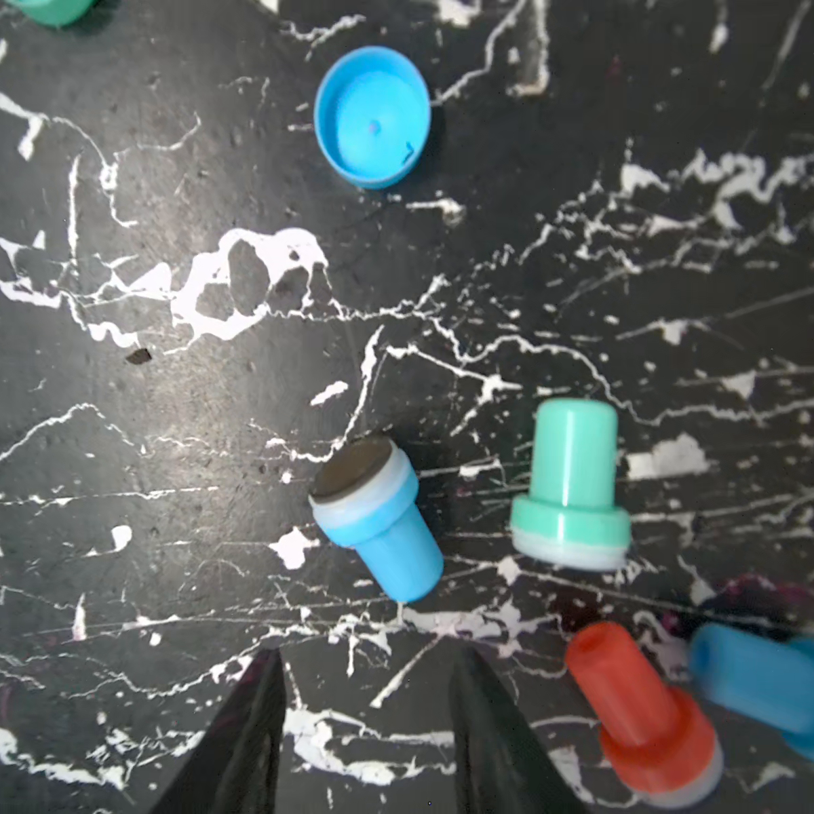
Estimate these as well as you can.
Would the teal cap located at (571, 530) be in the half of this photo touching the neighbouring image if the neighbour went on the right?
Yes.
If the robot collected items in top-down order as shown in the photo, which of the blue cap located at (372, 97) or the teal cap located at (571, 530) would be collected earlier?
The blue cap.
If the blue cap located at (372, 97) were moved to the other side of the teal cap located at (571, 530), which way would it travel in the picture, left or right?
Right.
